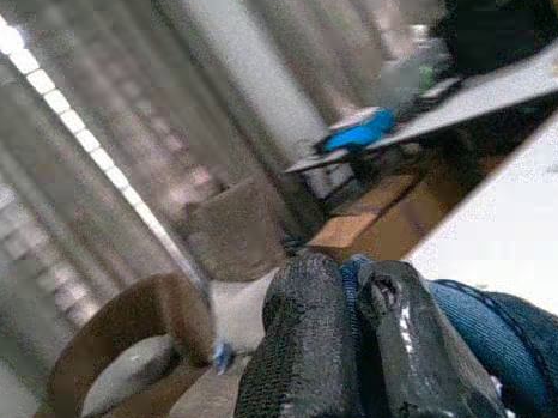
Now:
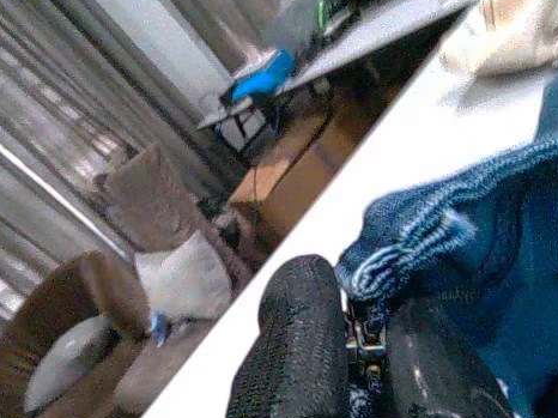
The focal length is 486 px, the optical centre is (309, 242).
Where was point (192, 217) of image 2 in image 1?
[274, 253]
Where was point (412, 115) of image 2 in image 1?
[522, 179]
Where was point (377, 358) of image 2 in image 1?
on the gripper
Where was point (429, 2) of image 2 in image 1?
[542, 77]
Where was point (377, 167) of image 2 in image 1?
[482, 225]
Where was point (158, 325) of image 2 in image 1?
[222, 353]
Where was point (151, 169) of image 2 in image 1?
[243, 202]
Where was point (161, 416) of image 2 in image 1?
out of view
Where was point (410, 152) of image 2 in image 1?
[519, 214]
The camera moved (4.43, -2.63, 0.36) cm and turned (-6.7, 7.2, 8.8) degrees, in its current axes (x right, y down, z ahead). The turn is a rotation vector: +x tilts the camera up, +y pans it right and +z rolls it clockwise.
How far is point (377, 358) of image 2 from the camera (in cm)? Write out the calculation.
Same point in image 1: it moves with the camera, so can't triangulate
Estimated depth ~ 7.8 cm
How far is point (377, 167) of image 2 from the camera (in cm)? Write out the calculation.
Same point in image 1: (482, 225)
Lens distortion: small
Corrected for the turn = (482, 225) rotated by (6.7, -7.2, -8.8) degrees = (409, 148)
Shift in x = 409 - 377 = 32 px
Pixels from centre = 409 - 309 = 100 px
Depth = (focal length * move right - pixels from centre * move ahead) / shift = (486 * 4.43 - 100 * 0.36) / 32 = (2152.98 - 36) / 32 = 2116.98 / 32 = 66.2 cm
